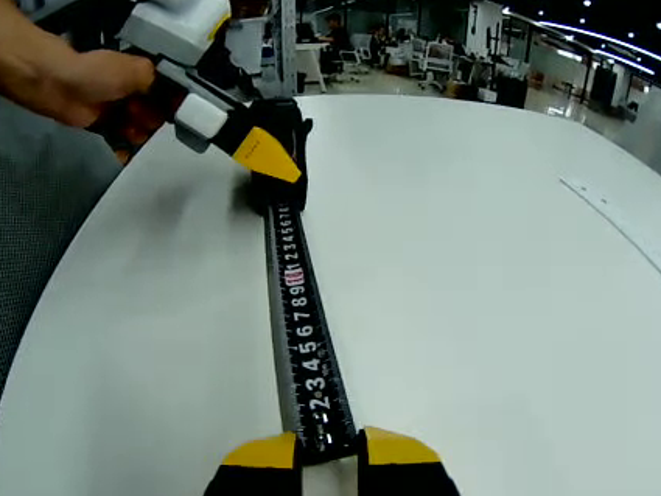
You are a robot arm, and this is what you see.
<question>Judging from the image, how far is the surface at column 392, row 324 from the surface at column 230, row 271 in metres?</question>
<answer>roughly 0.11 m</answer>
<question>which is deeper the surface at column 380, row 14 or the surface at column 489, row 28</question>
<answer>the surface at column 380, row 14</answer>
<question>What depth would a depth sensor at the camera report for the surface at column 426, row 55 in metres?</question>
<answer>roughly 4.31 m</answer>
